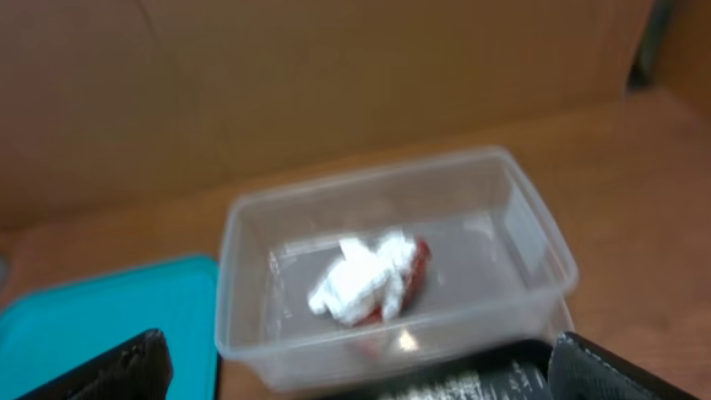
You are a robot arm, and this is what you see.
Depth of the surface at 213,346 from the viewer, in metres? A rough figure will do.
0.45 m.

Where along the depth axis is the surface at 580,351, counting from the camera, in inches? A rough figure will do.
3 in.

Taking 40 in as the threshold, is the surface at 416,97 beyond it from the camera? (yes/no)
No.

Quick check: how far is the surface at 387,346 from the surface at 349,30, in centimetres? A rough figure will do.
39 cm.

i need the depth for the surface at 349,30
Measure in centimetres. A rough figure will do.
52 cm.

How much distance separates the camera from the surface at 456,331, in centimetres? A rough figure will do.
36 cm.

